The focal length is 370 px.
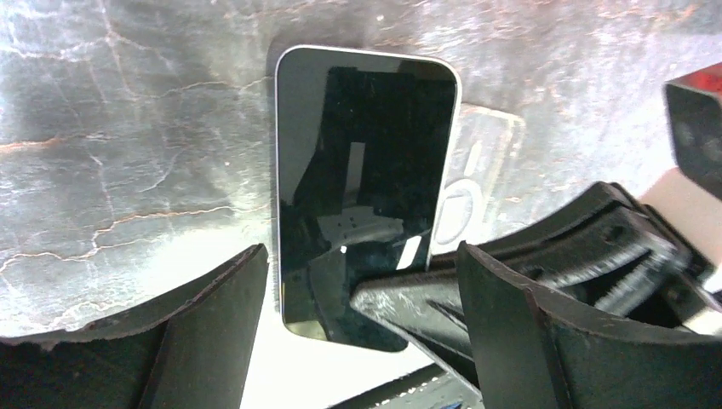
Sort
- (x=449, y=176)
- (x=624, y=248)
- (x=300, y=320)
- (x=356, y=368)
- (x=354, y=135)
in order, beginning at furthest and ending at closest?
(x=356, y=368), (x=449, y=176), (x=300, y=320), (x=354, y=135), (x=624, y=248)

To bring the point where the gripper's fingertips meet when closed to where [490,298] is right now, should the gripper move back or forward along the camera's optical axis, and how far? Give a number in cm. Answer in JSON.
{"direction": "back", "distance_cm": 4.1}

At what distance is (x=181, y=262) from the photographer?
6.11 inches

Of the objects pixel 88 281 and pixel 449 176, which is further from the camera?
pixel 449 176

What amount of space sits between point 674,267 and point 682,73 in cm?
44.1

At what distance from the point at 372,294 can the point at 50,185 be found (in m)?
0.127

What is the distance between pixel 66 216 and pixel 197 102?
0.058 m

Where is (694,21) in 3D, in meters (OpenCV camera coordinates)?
(0.341, -0.191, 0.381)

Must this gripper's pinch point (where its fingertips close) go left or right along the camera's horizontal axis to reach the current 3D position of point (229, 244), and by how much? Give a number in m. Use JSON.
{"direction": "left", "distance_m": 0.060}

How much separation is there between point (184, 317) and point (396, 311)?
109 mm

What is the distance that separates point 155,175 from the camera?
0.135m

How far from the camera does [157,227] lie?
0.143m

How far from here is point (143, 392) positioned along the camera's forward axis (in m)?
0.065

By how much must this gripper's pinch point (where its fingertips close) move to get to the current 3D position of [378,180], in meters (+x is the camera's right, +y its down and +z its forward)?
(0.007, -0.029, 0.009)

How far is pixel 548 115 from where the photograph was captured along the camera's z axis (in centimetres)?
28.4

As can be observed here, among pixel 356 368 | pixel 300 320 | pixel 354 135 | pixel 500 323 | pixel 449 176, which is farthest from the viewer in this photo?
pixel 356 368

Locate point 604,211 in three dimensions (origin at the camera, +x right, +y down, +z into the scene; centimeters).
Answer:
(9.8, 0.3, 15.0)

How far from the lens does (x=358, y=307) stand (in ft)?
0.577

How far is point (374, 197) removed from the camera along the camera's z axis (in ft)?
0.528

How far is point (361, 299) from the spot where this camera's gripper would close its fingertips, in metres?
0.035

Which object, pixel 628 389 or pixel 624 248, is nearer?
pixel 628 389

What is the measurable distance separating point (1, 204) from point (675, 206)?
0.810 ft

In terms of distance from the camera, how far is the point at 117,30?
0.366 ft

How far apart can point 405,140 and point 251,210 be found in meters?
0.075

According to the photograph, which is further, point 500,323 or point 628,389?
point 500,323

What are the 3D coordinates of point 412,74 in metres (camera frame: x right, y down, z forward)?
(0.018, -0.051, 0.144)

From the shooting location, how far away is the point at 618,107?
0.357m
